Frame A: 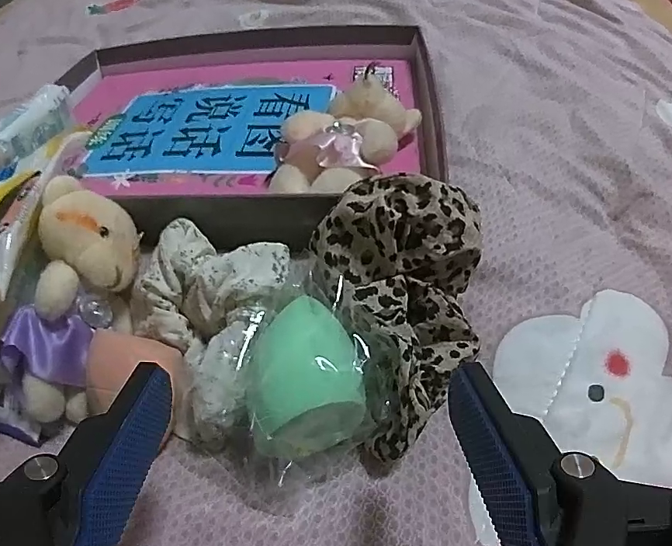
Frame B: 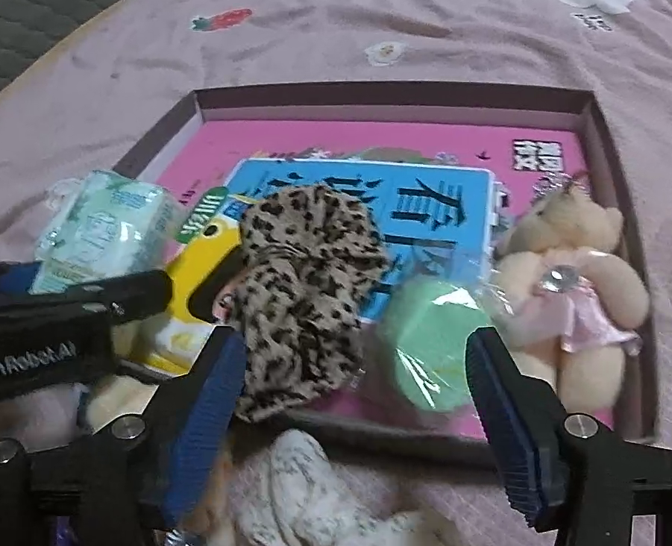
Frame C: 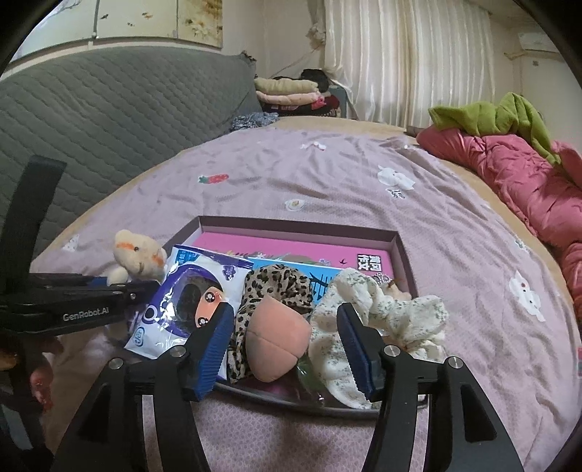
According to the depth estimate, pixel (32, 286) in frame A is 17 cm from the camera.
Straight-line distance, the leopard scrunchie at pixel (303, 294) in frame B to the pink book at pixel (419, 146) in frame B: 17 cm.
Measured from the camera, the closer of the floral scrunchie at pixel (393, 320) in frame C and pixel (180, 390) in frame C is pixel (180, 390) in frame C.
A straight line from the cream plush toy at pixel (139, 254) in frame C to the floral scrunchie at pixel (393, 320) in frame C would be 21 cm long.
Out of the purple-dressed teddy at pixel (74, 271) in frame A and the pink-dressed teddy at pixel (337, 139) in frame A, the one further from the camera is the pink-dressed teddy.
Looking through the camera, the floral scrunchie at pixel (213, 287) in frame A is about 18 cm away.
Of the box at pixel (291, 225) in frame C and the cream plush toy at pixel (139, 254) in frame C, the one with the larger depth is the box.
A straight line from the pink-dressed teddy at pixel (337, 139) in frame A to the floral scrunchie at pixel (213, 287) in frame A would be 10 cm long.
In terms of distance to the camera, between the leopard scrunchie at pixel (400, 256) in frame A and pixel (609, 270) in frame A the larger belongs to pixel (609, 270) in frame A.
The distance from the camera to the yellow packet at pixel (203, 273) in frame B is 22 cm.
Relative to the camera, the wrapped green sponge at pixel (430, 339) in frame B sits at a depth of 15 cm.
